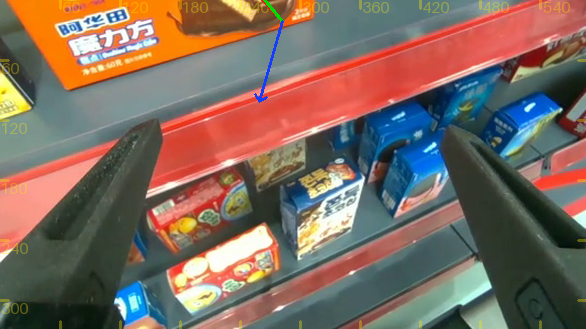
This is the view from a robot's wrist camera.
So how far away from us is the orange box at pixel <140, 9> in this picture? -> ~0.186 meters
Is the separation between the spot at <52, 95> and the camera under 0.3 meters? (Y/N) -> Y
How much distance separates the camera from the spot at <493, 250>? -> ~0.102 meters
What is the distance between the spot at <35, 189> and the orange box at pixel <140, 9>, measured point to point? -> ~0.109 meters
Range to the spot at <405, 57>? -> ~0.230 meters
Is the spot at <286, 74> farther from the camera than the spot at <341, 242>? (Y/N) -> N
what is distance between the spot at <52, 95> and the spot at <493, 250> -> ~0.227 meters
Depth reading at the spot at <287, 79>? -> ~0.208 meters
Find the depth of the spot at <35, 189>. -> ~0.173 meters
